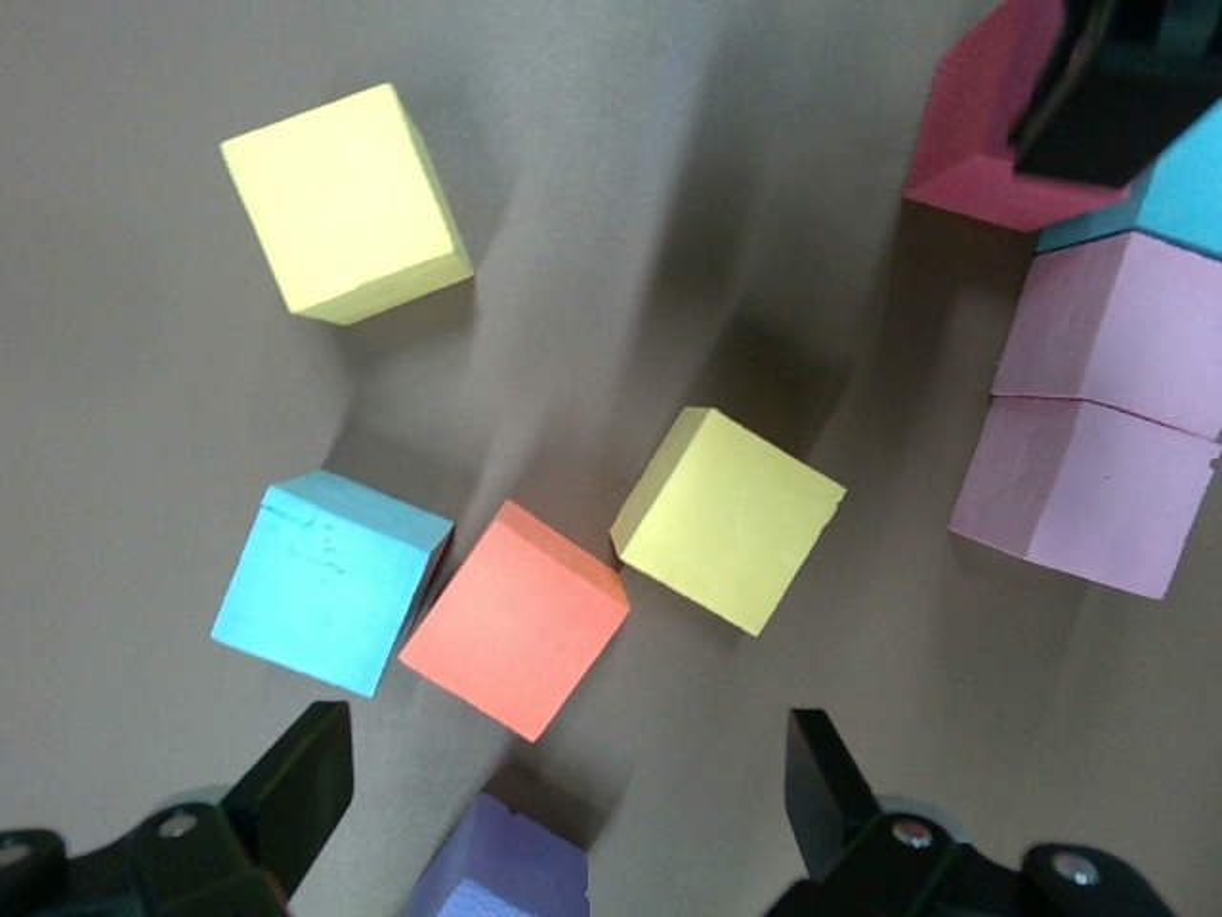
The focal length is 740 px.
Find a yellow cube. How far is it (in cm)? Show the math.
Pixel: (728, 516)
Opposite edges: (677, 593), (768, 443)
Size in the image = √((768 - 677)² + (593 - 443)²) = 175 px
Real size ≈ 6.4 cm
Distance = focal length × real size / size in the image = 740 × 6.4 / 175 = 27.1 cm
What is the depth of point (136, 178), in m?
0.300
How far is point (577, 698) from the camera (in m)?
0.334
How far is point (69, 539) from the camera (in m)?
0.314
